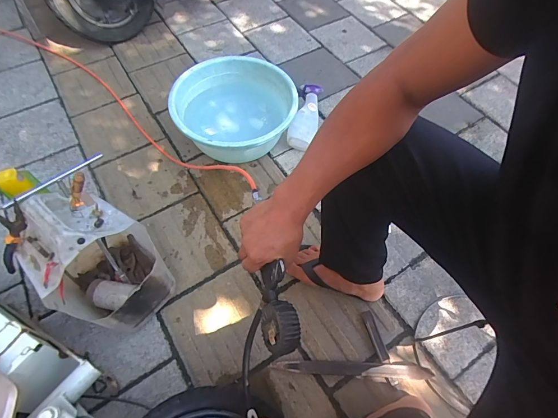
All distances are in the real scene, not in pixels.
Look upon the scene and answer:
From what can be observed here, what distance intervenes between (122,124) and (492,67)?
1.03 meters

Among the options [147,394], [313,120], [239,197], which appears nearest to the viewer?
[147,394]

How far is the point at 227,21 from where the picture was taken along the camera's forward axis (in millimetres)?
1267

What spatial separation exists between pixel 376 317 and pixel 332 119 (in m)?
0.57

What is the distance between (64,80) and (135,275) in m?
0.79

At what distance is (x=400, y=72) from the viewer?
361 millimetres

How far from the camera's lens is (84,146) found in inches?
38.89

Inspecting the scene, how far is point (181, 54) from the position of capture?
3.848 feet

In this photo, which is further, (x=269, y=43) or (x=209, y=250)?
(x=269, y=43)

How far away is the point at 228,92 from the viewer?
3.368ft

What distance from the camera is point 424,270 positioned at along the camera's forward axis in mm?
856

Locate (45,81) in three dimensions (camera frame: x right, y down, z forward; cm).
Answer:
(-82.8, -45.3, 111.3)

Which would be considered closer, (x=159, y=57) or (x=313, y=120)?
(x=313, y=120)

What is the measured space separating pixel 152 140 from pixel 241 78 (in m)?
0.35

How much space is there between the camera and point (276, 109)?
0.98 m

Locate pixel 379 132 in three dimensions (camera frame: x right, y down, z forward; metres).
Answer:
(0.128, -0.098, 0.408)

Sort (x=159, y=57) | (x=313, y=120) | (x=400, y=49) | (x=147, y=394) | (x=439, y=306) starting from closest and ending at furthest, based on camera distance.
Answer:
(x=400, y=49)
(x=147, y=394)
(x=439, y=306)
(x=313, y=120)
(x=159, y=57)

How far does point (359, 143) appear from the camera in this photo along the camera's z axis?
1.356ft

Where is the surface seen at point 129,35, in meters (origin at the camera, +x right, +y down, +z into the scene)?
(-0.560, -0.650, 1.174)

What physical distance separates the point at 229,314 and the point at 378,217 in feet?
1.43

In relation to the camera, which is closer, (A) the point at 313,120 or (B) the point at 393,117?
(B) the point at 393,117

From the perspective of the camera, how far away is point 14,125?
102.3 centimetres

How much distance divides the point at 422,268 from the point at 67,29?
54.57 inches
